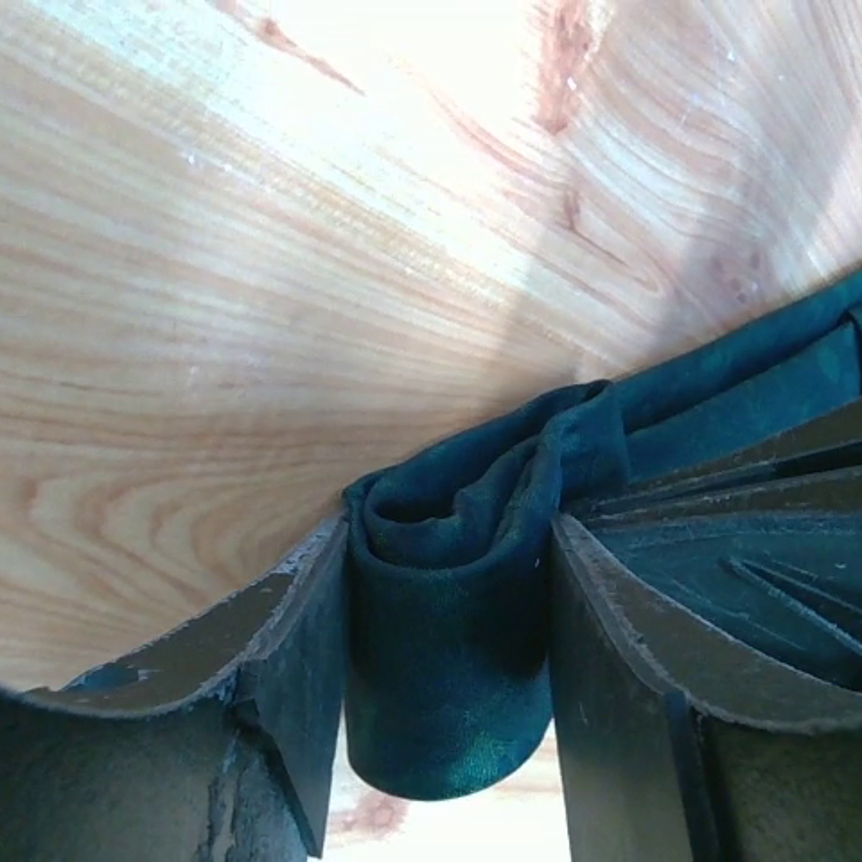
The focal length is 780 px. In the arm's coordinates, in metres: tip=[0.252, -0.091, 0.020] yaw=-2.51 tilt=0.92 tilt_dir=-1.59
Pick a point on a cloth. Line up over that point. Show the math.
Cloth: at (491, 494)
Spot straight below the gripper: (448, 528)
Gap right in the picture ≈ 0.005 m
Gap up in the picture ≈ 0.008 m
Picture right, in the arm's axes = (cos(yaw), sin(yaw)) = (cos(-2.51), sin(-2.51)) = (-0.807, -0.590)
Picture up, in the arm's axes = (-sin(yaw), cos(yaw)) = (0.590, -0.807)
Move = gap right × picture right + gap up × picture up = 0.005 × (-0.807, -0.590) + 0.008 × (0.590, -0.807) = (0.001, -0.009) m
New position = tip + move = (0.252, -0.091) + (0.001, -0.009) = (0.253, -0.100) m
Distance to move = √(0.001² + (-0.009)²) = 0.009 m
Lined up before the move (within 0.02 m)? 0.009 < 0.02, so yes
